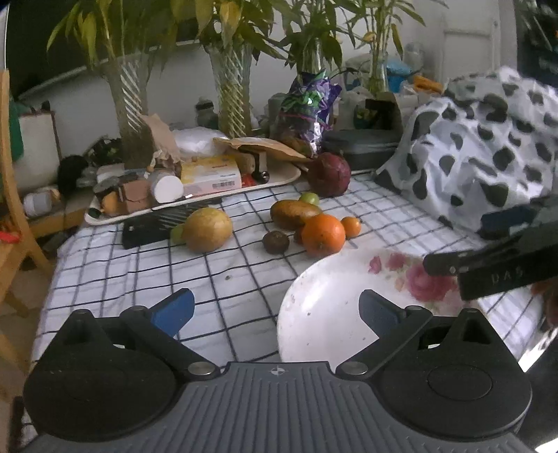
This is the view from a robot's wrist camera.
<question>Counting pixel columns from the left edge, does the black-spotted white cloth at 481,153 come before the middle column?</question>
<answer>No.</answer>
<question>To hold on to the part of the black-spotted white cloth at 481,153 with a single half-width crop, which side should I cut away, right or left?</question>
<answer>Left.</answer>
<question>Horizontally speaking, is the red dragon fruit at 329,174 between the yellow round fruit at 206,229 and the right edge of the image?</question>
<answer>Yes.</answer>
